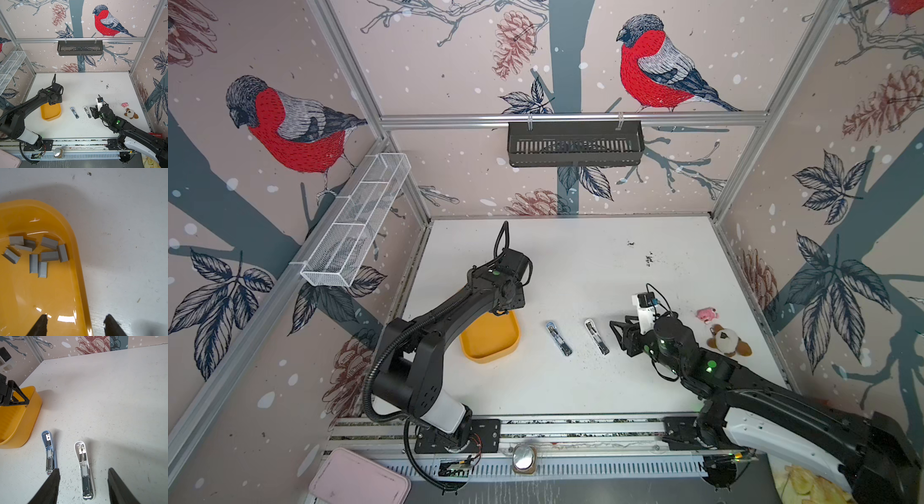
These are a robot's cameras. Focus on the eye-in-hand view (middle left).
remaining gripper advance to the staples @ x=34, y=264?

approx. 8.8cm

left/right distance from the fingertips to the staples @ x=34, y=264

6.2cm to the left

